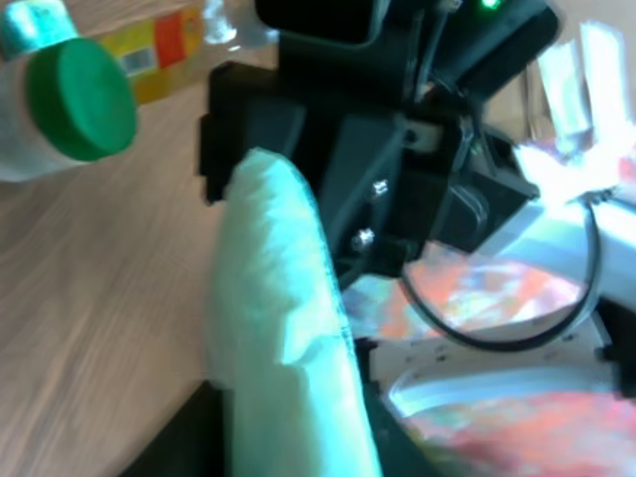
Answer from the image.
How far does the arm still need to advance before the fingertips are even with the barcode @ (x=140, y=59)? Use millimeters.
299 mm or so.
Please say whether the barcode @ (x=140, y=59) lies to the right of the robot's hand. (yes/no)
No
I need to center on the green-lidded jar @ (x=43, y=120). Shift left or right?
Left, I think.
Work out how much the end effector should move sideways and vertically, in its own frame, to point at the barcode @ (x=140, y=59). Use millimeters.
It's 107 mm to the left and 37 mm up.
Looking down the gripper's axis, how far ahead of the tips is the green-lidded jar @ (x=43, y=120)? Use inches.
7.1 in in the pointing direction.
